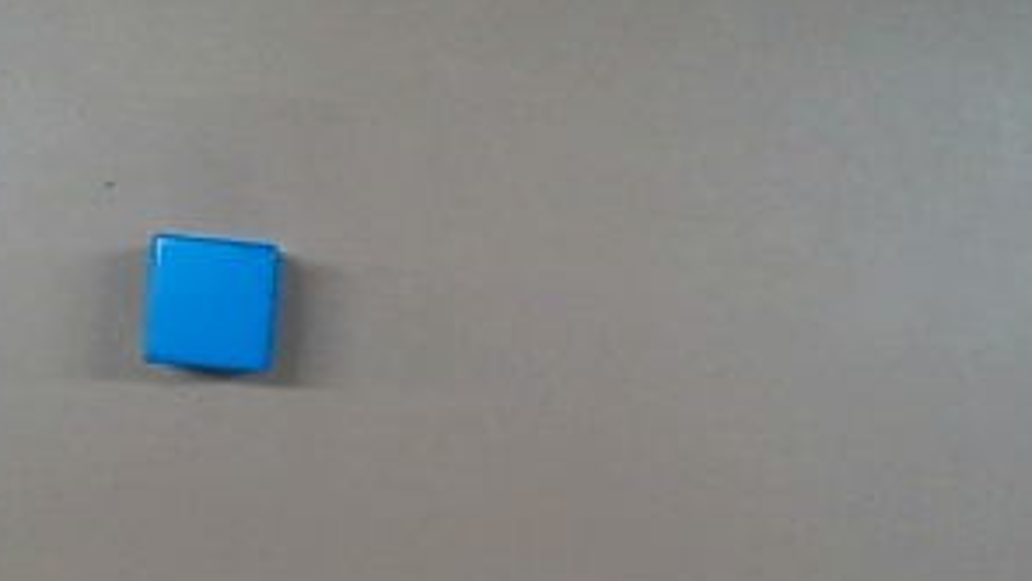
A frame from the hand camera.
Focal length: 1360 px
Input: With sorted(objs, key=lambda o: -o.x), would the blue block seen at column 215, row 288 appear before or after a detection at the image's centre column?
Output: After
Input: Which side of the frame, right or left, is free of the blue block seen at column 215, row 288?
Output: Right
